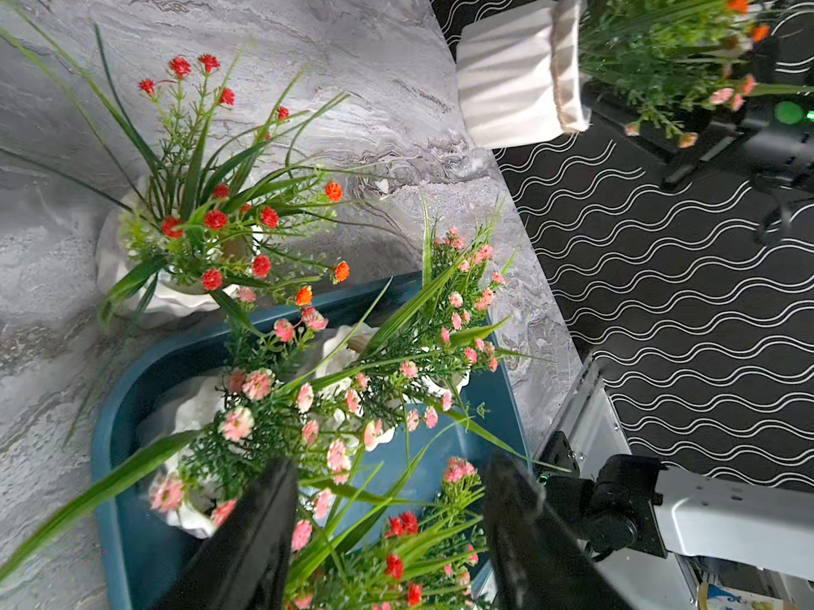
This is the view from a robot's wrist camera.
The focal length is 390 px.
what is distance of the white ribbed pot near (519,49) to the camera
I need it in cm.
26.7 cm.
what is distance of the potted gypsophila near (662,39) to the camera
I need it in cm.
24.1 cm.
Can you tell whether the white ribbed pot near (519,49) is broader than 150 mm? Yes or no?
No.
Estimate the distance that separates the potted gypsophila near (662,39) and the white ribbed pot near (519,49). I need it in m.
0.085 m.
